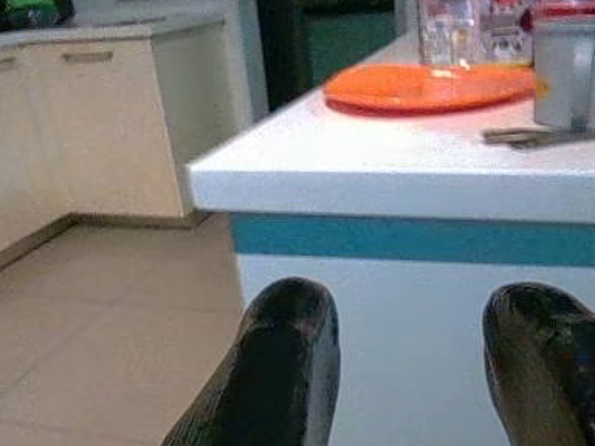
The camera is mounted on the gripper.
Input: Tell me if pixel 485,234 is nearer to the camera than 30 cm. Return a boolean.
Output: false
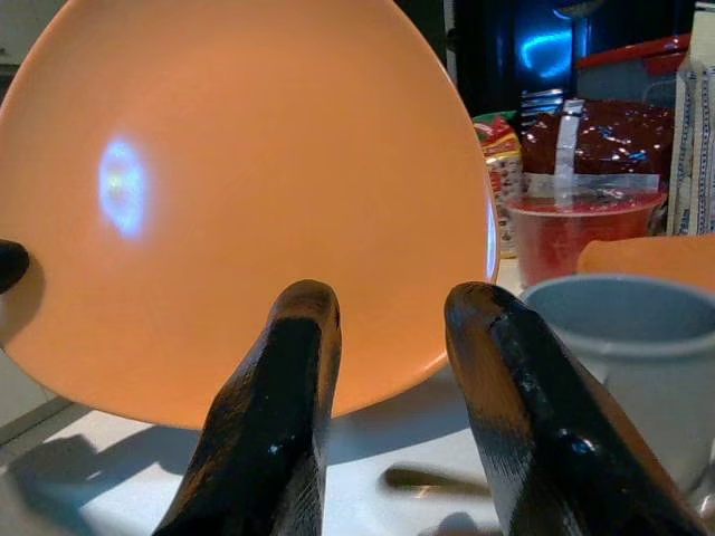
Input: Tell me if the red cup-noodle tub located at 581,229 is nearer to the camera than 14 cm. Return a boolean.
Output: false
